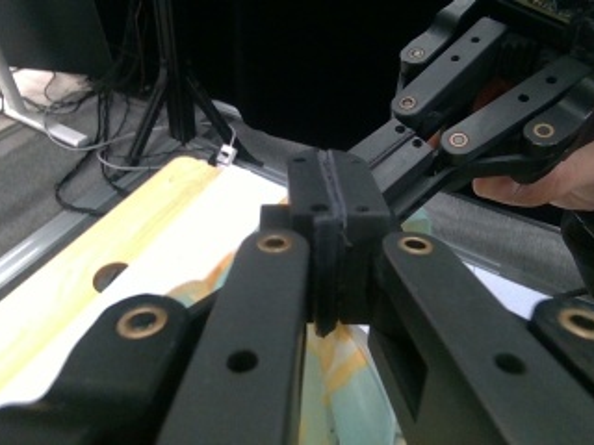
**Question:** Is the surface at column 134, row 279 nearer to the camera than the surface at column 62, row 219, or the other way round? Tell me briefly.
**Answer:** Should be the surface at column 134, row 279.

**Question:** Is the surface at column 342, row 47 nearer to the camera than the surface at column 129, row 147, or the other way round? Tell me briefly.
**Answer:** Should be the surface at column 342, row 47.

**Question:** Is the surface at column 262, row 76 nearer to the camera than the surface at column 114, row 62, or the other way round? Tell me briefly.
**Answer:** Should be the surface at column 262, row 76.

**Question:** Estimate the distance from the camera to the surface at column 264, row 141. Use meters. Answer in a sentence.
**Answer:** Its depth is about 1.70 m.

